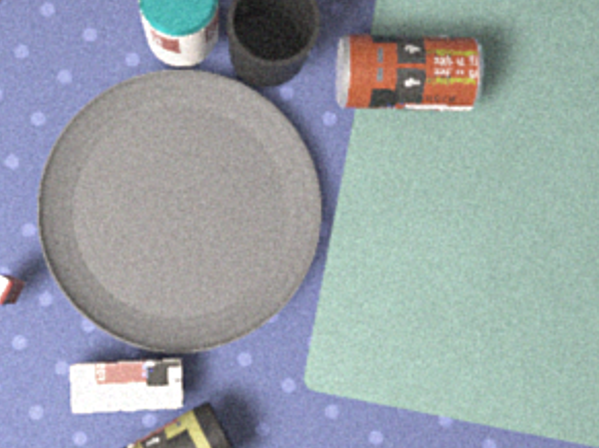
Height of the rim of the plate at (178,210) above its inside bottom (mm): 16
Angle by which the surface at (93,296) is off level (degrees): 23
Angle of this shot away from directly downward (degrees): 6
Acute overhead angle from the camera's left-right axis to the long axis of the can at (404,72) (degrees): 1
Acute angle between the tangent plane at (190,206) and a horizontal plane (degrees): 0
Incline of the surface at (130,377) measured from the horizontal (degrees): 0
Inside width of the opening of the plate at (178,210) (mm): 254
